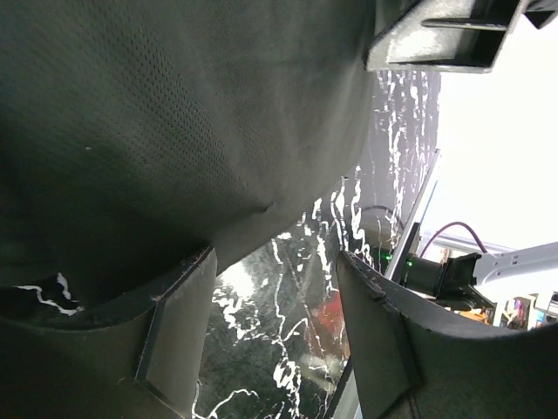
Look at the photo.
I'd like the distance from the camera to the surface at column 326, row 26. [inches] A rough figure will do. approximately 8 inches
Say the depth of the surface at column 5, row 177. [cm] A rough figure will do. approximately 9 centimetres
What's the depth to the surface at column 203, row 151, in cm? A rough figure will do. approximately 15 centimetres
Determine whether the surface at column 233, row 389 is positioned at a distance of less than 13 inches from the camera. yes
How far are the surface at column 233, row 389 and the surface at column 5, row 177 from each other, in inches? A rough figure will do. approximately 8 inches
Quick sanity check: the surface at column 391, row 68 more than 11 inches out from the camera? no
